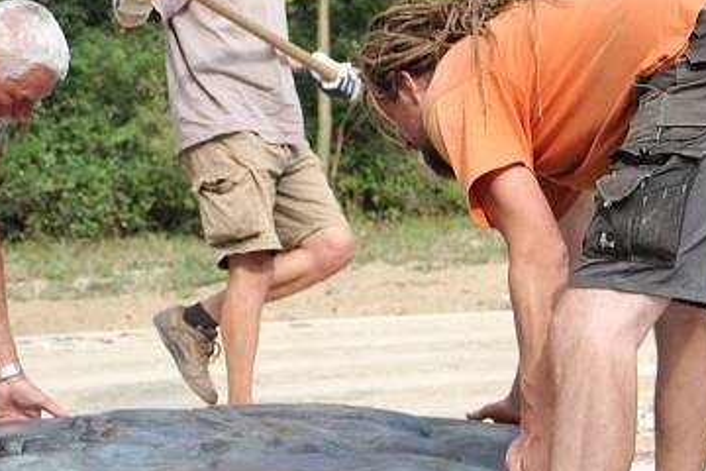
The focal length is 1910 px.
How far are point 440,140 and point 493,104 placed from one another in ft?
0.36

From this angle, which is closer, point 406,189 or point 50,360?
point 50,360

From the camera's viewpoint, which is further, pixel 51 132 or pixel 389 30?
pixel 51 132

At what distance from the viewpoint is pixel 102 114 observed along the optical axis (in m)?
13.6

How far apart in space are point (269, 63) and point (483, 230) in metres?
7.25

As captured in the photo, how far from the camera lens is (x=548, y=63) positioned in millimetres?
3363

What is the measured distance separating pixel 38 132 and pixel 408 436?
982 centimetres

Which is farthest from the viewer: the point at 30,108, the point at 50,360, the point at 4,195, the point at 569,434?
the point at 4,195

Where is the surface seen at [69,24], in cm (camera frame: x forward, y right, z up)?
(1463, -218, 162)

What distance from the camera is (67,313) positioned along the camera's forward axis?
932 cm

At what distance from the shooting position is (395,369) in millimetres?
7325

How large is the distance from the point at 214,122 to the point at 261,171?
20cm

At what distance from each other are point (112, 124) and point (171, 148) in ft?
3.06

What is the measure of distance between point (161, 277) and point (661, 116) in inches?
302

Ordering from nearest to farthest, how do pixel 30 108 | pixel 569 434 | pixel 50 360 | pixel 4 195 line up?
pixel 569 434 → pixel 30 108 → pixel 50 360 → pixel 4 195

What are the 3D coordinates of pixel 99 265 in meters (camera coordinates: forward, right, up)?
(11.65, -1.56, -0.19)

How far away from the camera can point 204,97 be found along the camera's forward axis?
5.69 m

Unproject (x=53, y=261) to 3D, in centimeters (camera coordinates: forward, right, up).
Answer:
(1182, -186, -16)

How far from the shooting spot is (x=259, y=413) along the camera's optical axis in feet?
14.5

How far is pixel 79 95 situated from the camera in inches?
542

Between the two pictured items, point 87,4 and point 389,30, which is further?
point 87,4

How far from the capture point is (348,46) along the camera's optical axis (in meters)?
14.6

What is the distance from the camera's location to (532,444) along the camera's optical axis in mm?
3446
